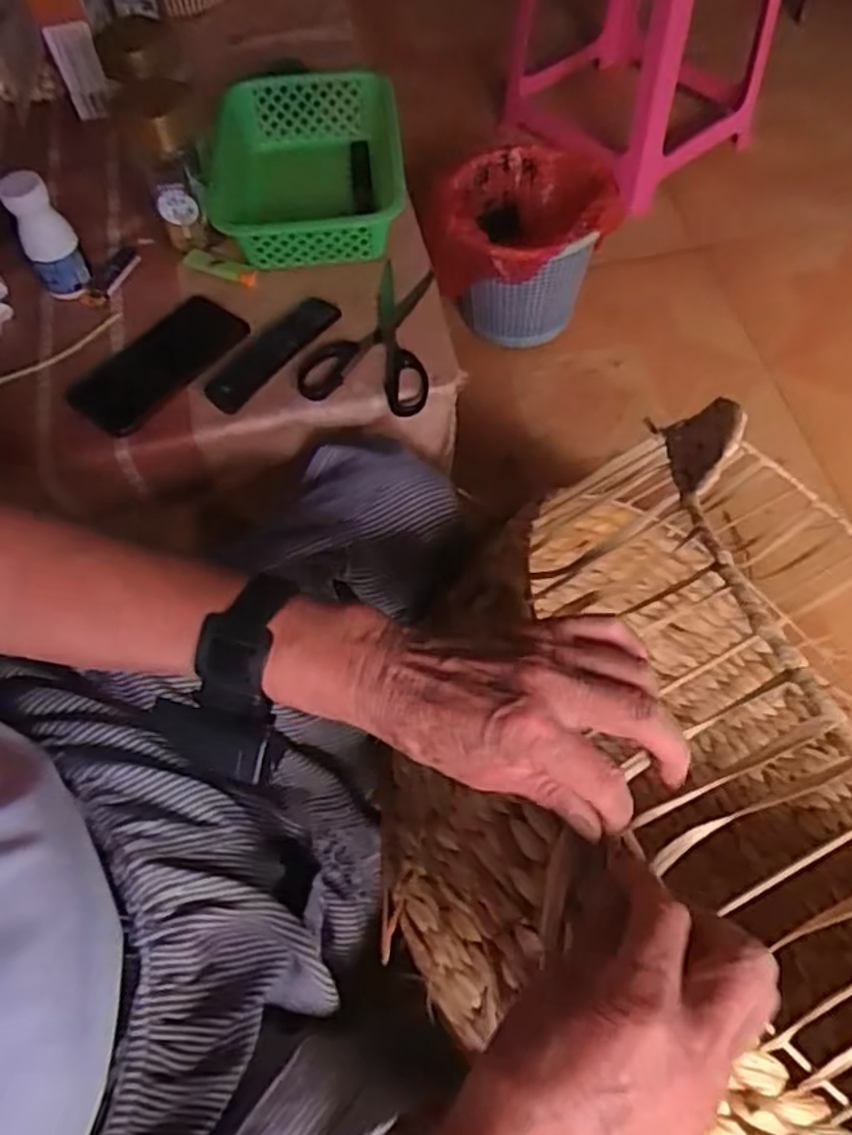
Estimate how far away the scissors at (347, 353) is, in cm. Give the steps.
Edges: (390, 264), (390, 411)
True size across the view ≈ 13.6 cm
Size in the image = 411 - 264 = 147 px
Focal length ≈ 770 px
Distance = focal length × true size / size in the image = 770 × 13.6 / 147 = 71.2 cm
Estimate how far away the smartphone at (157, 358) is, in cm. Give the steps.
Edges: (87, 420), (223, 306)
True size across the view ≈ 16.2 cm
Size in the image = √((223 - 87)² + (420 - 306)²) = 177 px
Distance = focal length × true size / size in the image = 770 × 16.2 / 177 = 70.5 cm
